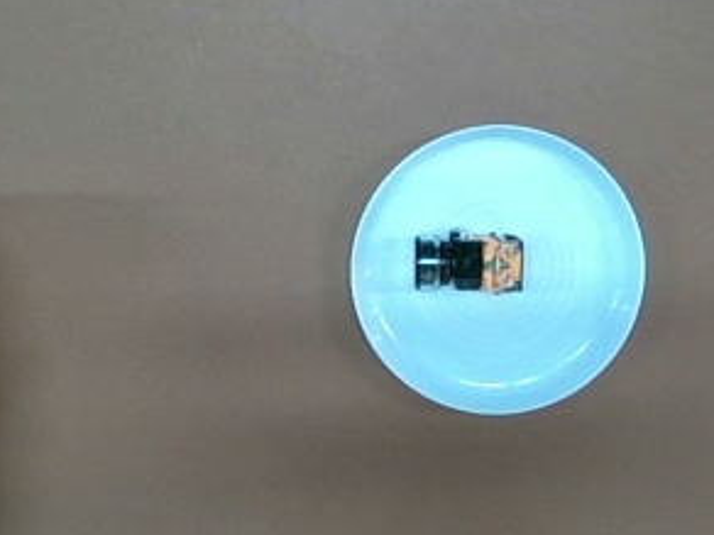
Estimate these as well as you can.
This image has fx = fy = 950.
In camera coordinates, the surface at (328, 179) has a depth of 604 millimeters.
As the crow flies, the surface at (507, 116) to the surface at (121, 372) is 302 millimeters.
The surface at (248, 45) lies at a distance from the surface at (277, 42) of about 18 millimeters.
The surface at (277, 42) is at a depth of 591 millimeters.
In camera coordinates, the surface at (507, 116) has a depth of 592 millimeters.
